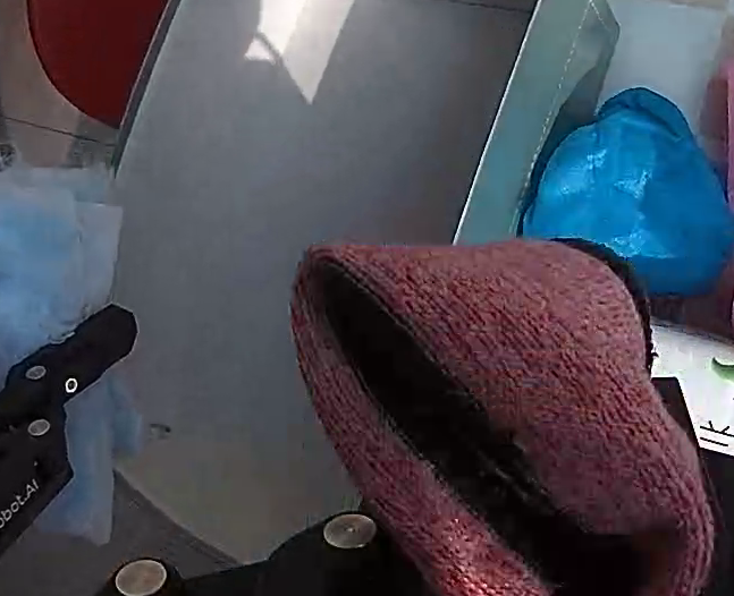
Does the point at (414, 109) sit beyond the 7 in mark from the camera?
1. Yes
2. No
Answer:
1. Yes
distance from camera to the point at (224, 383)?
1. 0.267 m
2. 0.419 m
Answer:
2. 0.419 m
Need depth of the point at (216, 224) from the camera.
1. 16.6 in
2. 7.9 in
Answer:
1. 16.6 in
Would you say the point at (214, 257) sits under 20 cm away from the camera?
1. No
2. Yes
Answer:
1. No
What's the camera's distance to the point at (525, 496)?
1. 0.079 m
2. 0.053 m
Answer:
1. 0.079 m
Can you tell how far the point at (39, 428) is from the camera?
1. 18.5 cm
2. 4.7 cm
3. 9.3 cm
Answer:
1. 18.5 cm
